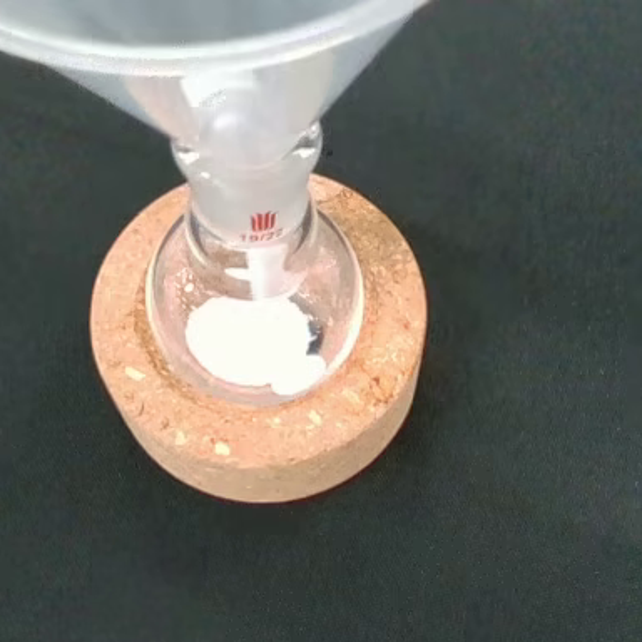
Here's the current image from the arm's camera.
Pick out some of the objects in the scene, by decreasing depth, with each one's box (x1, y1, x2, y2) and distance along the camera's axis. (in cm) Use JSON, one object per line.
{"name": "white powder", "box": [186, 298, 326, 396], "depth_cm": 22.2}
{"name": "round-bottom glass flask", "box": [147, 125, 364, 406], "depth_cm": 21.3}

